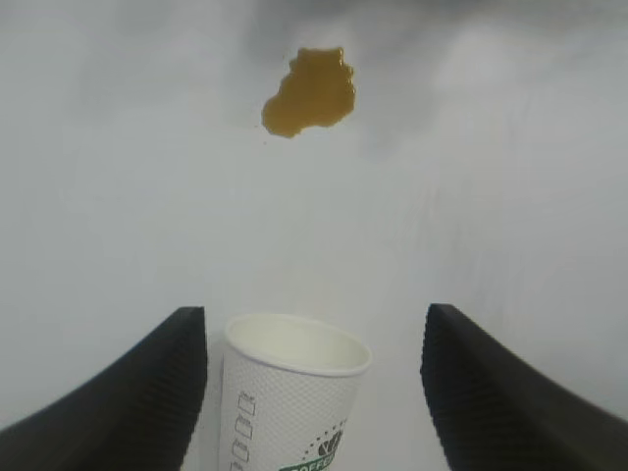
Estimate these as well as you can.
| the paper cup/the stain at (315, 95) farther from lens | the stain |
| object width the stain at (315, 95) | 0.05 meters |
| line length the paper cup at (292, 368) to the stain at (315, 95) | 0.18 meters |
